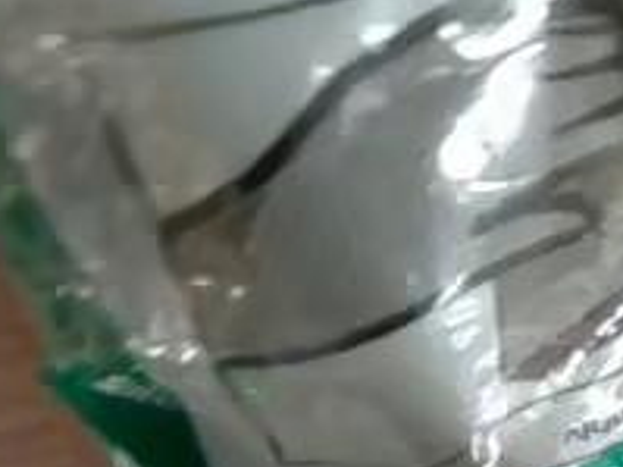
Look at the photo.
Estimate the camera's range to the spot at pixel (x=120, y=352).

Around 7.1 centimeters

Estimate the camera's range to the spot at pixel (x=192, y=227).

Around 6.7 centimeters

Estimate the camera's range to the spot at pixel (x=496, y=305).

Around 7.0 centimeters

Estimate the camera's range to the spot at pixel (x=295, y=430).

Around 7.5 centimeters

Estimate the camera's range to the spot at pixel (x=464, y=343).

Around 7.1 centimeters

